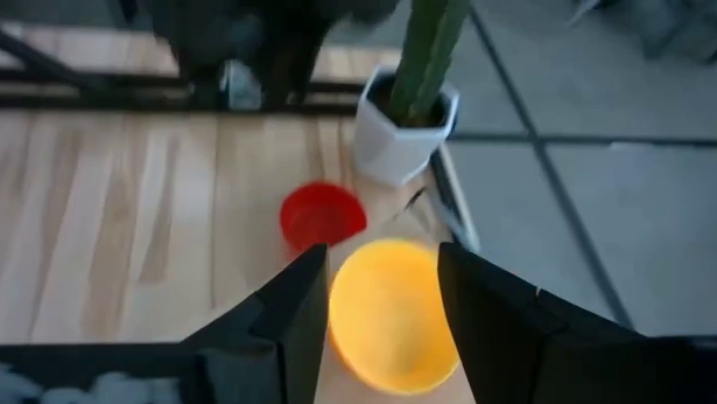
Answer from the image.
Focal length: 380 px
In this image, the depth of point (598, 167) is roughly 205.4 cm.
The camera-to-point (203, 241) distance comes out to 50.6 cm.
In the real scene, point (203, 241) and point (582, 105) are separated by 250.1 cm, point to point.
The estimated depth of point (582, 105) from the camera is 232.4 cm.
